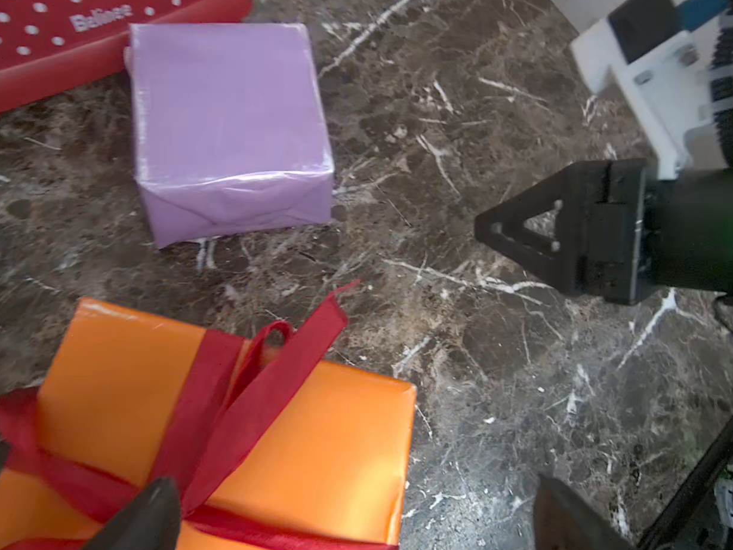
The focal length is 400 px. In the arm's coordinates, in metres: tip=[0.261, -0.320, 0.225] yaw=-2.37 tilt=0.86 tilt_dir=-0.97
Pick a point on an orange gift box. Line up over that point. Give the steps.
Orange gift box: at (295, 443)
Spot straight below the gripper: (310, 472)
Error right in the picture ~ -0.007 m
Error up in the picture ~ 0.013 m
Picture right, in the arm's axes = (cos(yaw), sin(yaw)) = (cos(-2.37), sin(-2.37)) = (-0.717, -0.697)
Picture up, in the arm's axes = (-sin(yaw), cos(yaw)) = (0.697, -0.717)
Move = error right * picture right + error up * picture up = -0.007 * (-0.717, -0.697) + 0.013 * (0.697, -0.717) = (0.014, -0.004) m
Target = tip + move = (0.261, -0.320) + (0.014, -0.004) = (0.275, -0.324) m
Distance to move = sqrt(0.014**2 + (-0.004)**2) = 0.015 m
Lined up before the move (within 0.02 m)? 0.015 < 0.02, so yes
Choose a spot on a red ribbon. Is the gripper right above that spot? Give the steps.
Red ribbon: at (258, 387)
Spot straight below the gripper: (310, 472)
Error right in the picture ~ -0.027 m
Error up in the picture ~ 0.036 m
Picture right, in the arm's axes = (cos(yaw), sin(yaw)) = (cos(-2.37), sin(-2.37)) = (-0.717, -0.697)
Picture up, in the arm's axes = (-sin(yaw), cos(yaw)) = (0.697, -0.717)
Move = error right * picture right + error up * picture up = -0.027 * (-0.717, -0.697) + 0.036 * (0.697, -0.717) = (0.044, -0.007) m
Target = tip + move = (0.261, -0.320) + (0.044, -0.007) = (0.305, -0.327) m
Distance to move = sqrt(0.044**2 + (-0.007)**2) = 0.045 m
Lined up (within 0.02 m)? 0.045 >= 0.02, so no
